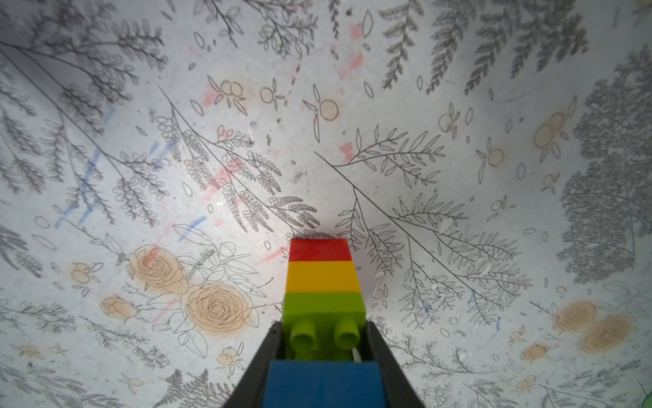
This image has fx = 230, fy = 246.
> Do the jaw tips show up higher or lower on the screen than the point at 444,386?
higher
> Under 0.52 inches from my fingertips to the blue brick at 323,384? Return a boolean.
false
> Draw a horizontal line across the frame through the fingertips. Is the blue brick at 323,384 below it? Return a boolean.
true
